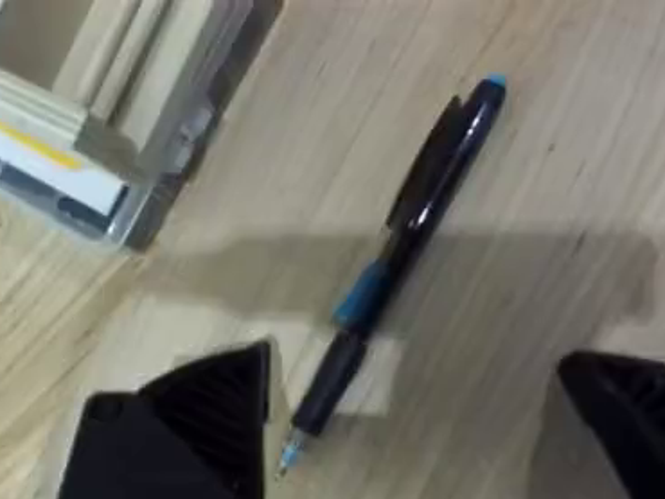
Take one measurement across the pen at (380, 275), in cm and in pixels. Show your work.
Real size ≈ 14.3 cm
Endpoints: (278, 461), (491, 76)
Size in the image = √((491 - 278)² + (461 - 76)²) = 440 px
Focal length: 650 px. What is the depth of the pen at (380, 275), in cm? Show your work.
Distance = focal length × real size / size in the image = 650 × 14.3 / 440 = 21.1 cm
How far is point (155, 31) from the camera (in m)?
0.187
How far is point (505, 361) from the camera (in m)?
0.210
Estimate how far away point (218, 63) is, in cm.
20.4
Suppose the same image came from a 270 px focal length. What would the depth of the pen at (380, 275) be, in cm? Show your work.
Distance = focal length × real size / size in the image = 270 × 14.3 / 440 = 8.8 cm
